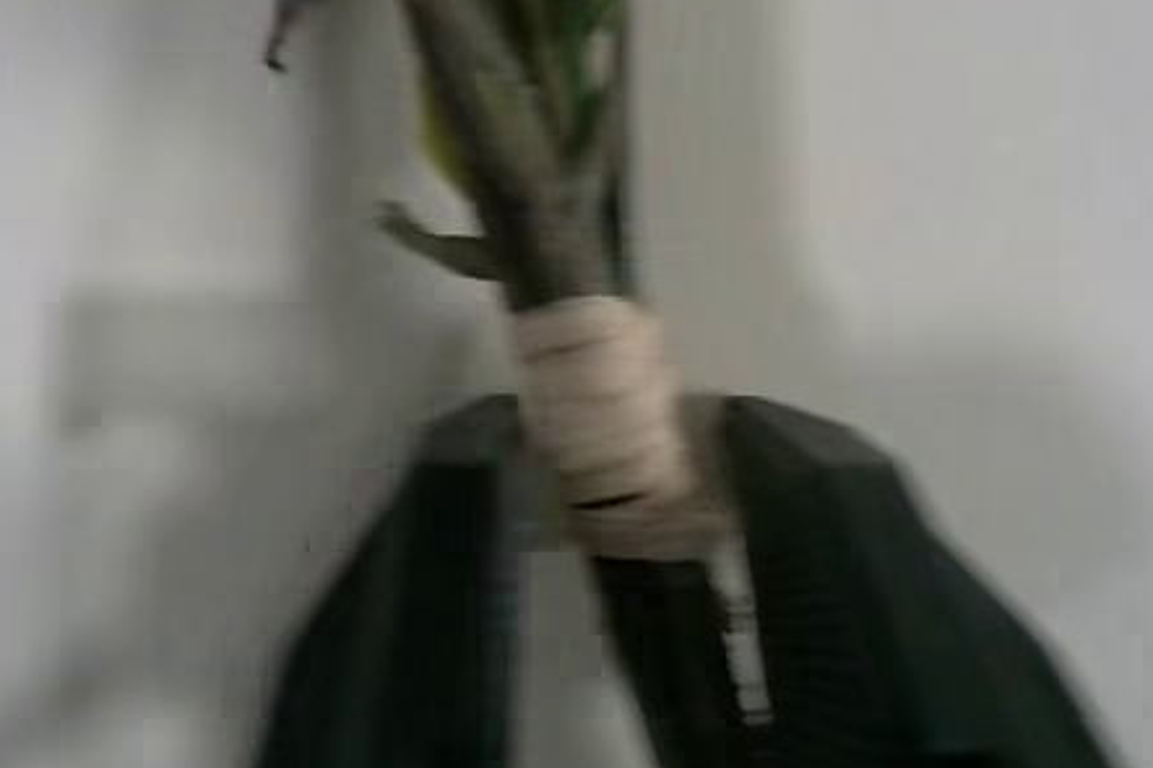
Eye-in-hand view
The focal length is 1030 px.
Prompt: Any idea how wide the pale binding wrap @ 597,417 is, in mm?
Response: About 14 mm across.

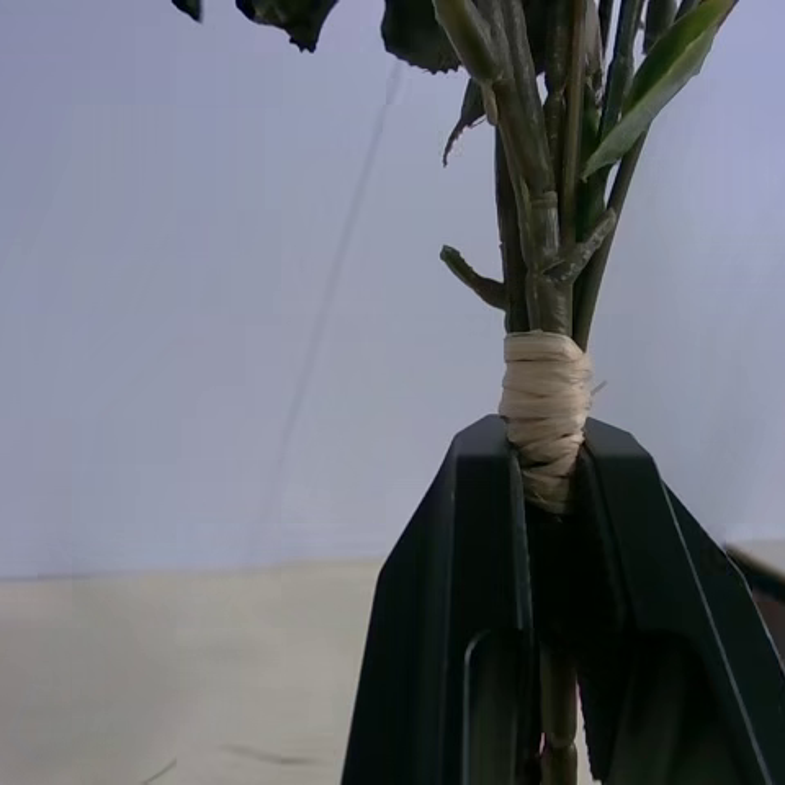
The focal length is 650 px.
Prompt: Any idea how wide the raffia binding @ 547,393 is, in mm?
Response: About 10 mm across.

